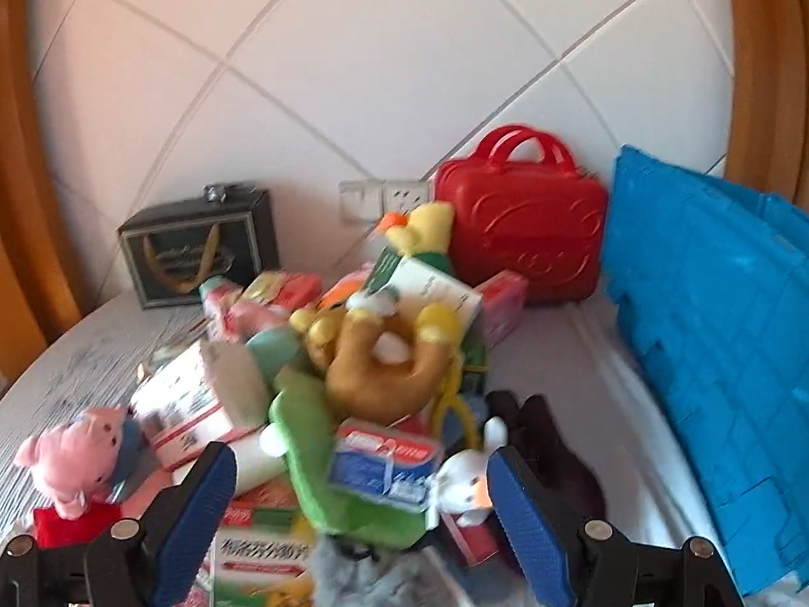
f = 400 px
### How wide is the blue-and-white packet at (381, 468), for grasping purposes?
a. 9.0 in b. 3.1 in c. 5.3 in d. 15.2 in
b

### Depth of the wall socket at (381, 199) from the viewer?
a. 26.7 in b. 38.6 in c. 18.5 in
a

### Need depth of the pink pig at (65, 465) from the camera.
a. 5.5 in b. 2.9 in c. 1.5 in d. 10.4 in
d

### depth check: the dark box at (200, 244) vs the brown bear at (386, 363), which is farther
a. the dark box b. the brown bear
a

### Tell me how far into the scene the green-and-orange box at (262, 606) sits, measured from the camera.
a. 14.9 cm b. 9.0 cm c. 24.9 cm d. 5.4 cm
c

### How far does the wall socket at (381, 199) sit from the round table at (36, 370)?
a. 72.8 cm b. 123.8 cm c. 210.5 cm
a

